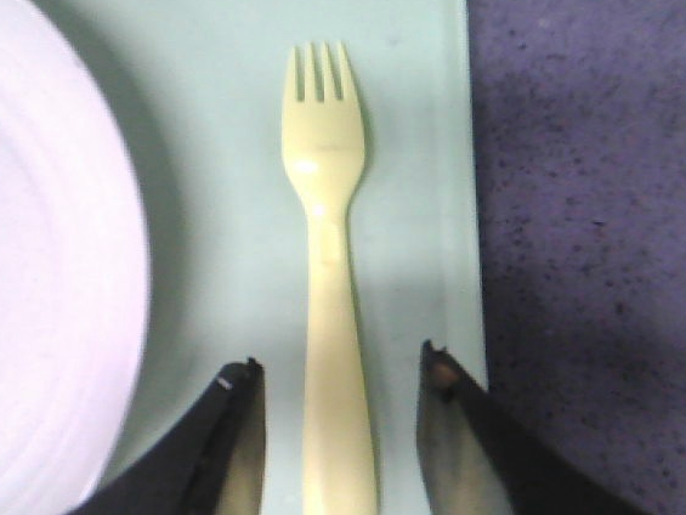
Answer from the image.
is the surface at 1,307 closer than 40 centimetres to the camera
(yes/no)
yes
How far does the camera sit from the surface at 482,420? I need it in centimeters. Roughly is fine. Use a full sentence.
The surface at 482,420 lies at roughly 9 centimetres from the camera.
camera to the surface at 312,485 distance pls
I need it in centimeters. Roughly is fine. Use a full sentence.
In camera coordinates, the surface at 312,485 has a depth of 18 centimetres.
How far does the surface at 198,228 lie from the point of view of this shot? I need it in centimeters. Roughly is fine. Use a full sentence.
The surface at 198,228 appears at a camera distance of 19 centimetres.
